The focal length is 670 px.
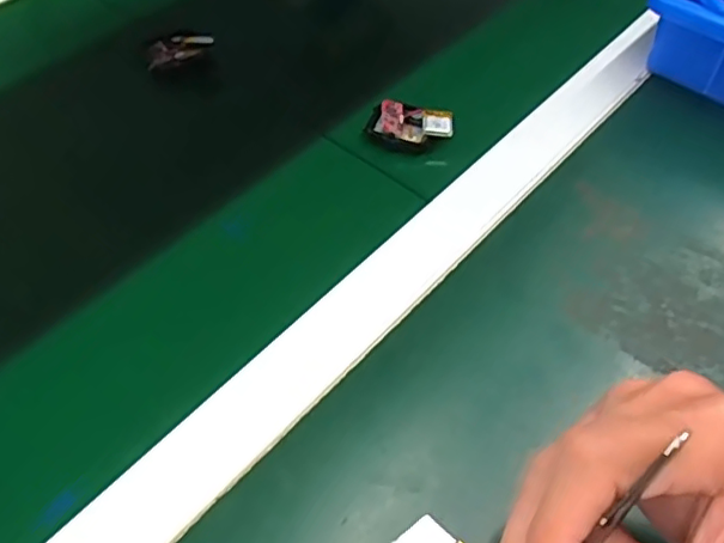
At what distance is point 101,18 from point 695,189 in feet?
1.81

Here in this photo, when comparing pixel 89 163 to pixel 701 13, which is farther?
pixel 89 163

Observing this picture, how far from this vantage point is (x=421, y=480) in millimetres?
307

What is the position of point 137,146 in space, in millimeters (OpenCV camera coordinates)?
(-378, -210, 1144)

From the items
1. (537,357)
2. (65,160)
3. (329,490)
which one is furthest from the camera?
(65,160)

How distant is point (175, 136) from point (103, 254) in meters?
0.24

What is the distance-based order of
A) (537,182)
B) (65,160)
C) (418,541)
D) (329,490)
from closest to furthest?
1. (418,541)
2. (329,490)
3. (537,182)
4. (65,160)

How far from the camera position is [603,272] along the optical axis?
0.38 meters

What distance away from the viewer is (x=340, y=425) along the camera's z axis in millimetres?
319

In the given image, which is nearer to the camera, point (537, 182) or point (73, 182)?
point (537, 182)

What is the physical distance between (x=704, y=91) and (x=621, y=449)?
14.21 inches

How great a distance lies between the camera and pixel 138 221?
1196 millimetres

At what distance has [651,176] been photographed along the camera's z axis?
1.440ft

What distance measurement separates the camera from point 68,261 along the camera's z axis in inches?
44.54

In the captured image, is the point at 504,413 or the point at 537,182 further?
the point at 537,182

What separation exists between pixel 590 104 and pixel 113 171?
2.886 ft

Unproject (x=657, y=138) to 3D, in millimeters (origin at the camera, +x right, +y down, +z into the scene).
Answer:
(206, -93, 462)

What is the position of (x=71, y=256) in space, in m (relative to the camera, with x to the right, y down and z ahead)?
(-0.485, -0.025, 1.136)

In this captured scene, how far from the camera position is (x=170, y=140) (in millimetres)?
1183

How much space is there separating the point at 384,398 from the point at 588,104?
28.5 cm

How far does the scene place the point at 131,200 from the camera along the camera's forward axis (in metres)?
1.19

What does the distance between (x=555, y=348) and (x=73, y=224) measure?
39.85 inches

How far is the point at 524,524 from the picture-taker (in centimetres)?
20.7
